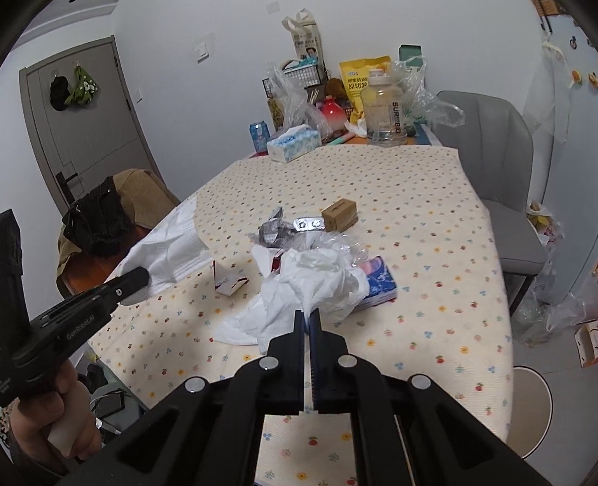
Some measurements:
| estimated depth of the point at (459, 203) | 32.6 cm. |
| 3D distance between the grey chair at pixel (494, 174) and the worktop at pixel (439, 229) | 81.7 cm. |
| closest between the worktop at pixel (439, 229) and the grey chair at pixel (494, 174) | The worktop. |
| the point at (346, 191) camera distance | 42.7 cm. |
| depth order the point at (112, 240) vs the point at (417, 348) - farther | The point at (112, 240). |
